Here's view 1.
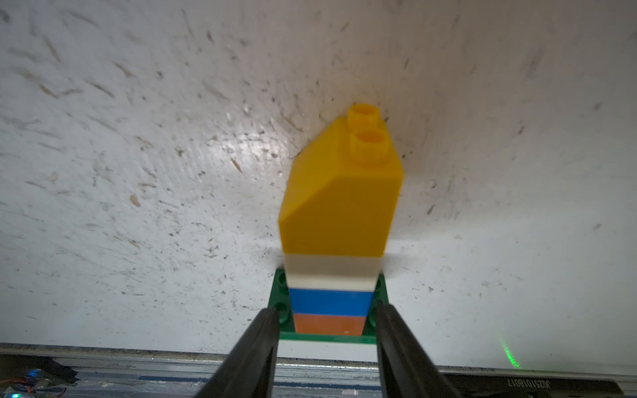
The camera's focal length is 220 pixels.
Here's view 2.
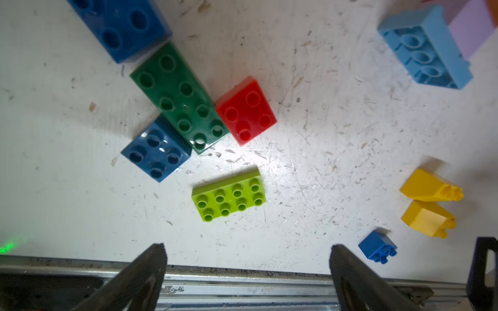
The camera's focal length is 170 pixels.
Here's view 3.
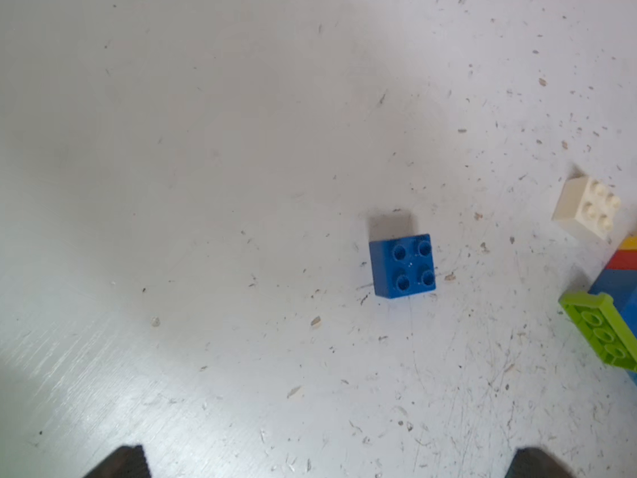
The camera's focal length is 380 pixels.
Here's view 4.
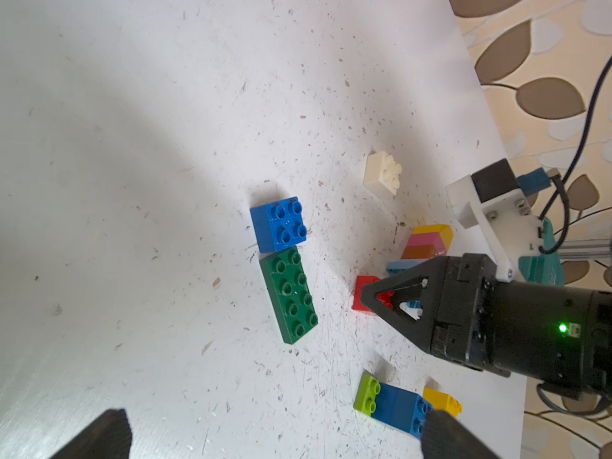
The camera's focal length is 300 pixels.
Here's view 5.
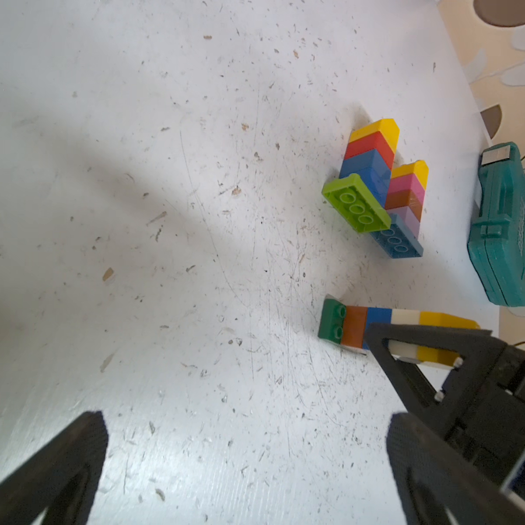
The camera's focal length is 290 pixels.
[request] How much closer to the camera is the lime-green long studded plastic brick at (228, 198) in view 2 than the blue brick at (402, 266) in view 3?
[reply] 59 millimeters.
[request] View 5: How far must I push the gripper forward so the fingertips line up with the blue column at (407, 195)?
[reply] 226 millimeters.
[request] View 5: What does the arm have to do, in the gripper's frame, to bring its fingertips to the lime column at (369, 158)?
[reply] Right by 106 millimeters, up by 49 millimeters, forward by 200 millimeters.
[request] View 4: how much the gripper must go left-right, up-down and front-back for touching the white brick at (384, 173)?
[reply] Right by 106 millimeters, up by 20 millimeters, forward by 235 millimeters.
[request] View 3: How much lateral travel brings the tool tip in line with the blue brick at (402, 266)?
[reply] Right by 42 millimeters.
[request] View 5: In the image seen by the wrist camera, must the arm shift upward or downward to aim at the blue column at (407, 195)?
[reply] Up.
